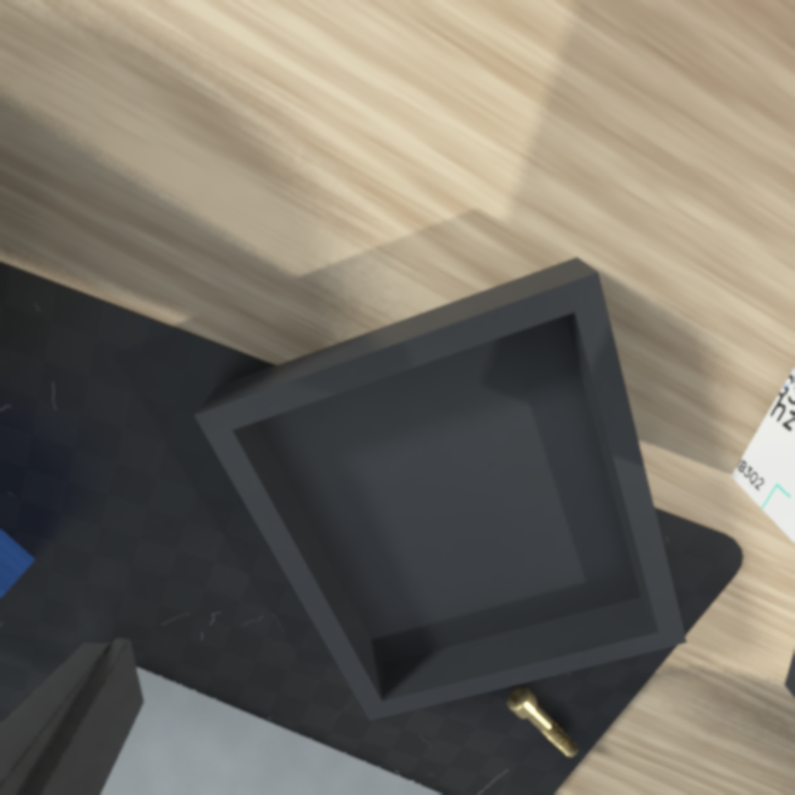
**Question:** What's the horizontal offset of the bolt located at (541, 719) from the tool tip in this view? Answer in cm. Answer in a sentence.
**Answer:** In the left-right direction, the bolt located at (541, 719) is displaced from the claw by 3.5 centimetres right.

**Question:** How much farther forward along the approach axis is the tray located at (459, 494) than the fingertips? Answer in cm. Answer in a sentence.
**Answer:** Along the tool axis, the tray located at (459, 494) sits beyond the tool tip by 6.1 centimetres.

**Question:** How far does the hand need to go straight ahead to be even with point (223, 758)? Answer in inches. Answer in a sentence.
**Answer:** The forward offset of point (223, 758) from the gripper's fingertips along the tool axis is 2.2 inches.

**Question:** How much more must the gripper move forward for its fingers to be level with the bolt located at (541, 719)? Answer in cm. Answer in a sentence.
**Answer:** Along the tool axis, the bolt located at (541, 719) sits beyond the tool tip by 6.3 centimetres.

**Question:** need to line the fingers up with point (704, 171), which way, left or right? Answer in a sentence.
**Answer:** Aligning the TCP with point (704, 171) requires a shift to the right.

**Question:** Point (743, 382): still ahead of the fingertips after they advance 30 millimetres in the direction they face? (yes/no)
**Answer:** Yes.

